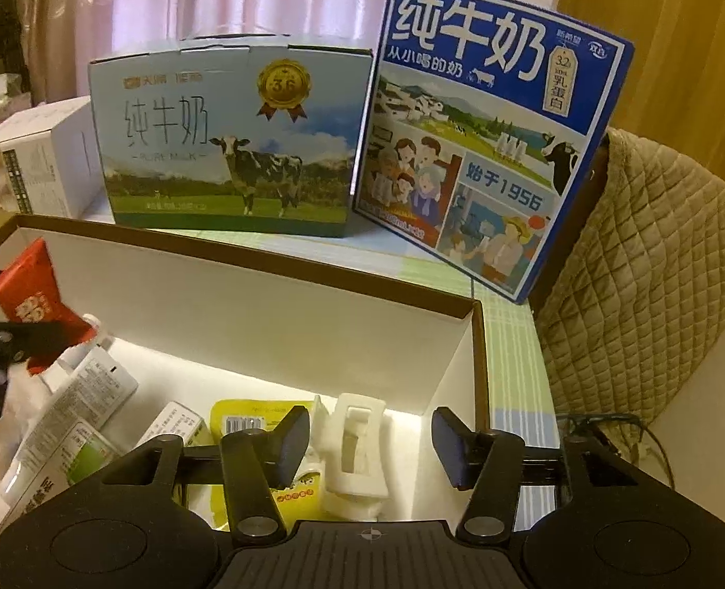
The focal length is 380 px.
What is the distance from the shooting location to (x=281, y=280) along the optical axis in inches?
8.05

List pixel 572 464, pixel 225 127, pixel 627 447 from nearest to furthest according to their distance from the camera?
1. pixel 572 464
2. pixel 225 127
3. pixel 627 447

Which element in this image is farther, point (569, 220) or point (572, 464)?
point (569, 220)

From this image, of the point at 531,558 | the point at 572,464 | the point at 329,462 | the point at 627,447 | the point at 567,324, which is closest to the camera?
the point at 531,558

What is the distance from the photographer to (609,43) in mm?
203

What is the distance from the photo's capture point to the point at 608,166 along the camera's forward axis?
0.352m

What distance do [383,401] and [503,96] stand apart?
266 mm

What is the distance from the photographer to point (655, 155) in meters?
0.345

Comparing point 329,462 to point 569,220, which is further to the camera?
point 569,220

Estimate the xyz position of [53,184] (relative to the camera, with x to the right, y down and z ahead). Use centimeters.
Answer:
(-36.8, -13.9, 33.9)

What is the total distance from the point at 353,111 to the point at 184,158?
0.553 feet

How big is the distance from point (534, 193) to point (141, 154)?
0.376 metres

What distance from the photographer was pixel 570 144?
0.268 metres

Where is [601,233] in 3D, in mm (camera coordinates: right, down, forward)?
(293, -80, 408)

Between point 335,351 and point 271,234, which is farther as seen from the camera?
point 271,234

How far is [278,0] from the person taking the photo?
37.83 inches

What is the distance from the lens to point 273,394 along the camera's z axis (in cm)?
26.6

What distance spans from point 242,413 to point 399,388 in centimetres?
10.6

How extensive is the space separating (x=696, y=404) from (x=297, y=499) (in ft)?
2.499

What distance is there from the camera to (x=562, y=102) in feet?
0.834

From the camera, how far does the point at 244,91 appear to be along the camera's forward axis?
29.7cm

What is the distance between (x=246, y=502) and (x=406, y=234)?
1.265 ft

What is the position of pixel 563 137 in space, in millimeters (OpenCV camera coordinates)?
(163, -132, 270)
